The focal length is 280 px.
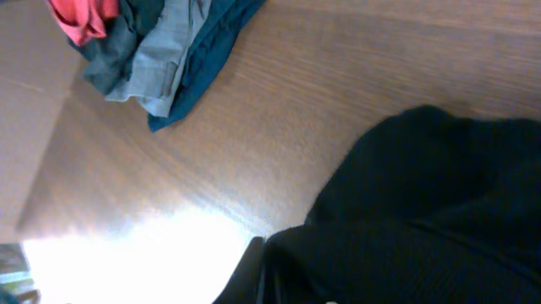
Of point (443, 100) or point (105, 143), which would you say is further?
point (105, 143)

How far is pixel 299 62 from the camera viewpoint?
312 millimetres

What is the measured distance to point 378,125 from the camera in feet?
0.814

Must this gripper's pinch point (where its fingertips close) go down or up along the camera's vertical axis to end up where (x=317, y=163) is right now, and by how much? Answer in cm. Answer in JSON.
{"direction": "up", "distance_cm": 2.2}

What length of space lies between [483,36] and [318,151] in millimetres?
165

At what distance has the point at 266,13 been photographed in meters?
0.354

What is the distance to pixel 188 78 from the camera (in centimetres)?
38.4

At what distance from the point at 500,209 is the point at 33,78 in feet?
2.730

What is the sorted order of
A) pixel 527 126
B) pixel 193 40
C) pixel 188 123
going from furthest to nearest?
pixel 188 123 → pixel 193 40 → pixel 527 126

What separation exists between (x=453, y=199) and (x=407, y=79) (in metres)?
0.116

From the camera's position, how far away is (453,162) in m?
0.190

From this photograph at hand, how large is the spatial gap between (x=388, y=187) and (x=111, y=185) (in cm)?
46.0

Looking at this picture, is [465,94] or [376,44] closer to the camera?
[465,94]

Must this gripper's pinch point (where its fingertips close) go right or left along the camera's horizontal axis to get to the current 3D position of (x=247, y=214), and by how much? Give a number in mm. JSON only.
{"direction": "left", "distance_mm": 23}

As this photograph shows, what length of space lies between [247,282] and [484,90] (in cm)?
24.2

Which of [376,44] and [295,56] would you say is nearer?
[376,44]

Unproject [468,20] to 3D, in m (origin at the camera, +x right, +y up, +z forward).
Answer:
(0.168, 0.109, 0.227)

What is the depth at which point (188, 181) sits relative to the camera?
1.227ft

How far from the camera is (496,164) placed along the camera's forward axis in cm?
17.5

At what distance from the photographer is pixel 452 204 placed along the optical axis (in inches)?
7.01

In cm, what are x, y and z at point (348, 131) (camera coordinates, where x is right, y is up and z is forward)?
(7.8, 1.9, 26.5)

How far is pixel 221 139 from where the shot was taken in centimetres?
35.5

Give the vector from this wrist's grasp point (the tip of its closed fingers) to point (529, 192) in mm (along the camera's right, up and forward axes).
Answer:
(147, 12, 58)

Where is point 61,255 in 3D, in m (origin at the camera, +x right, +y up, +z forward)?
(-0.407, -0.206, 0.534)

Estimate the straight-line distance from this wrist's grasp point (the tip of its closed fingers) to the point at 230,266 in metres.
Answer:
0.241

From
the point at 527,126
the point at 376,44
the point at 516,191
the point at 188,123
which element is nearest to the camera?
the point at 516,191

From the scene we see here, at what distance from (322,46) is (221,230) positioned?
0.241 metres
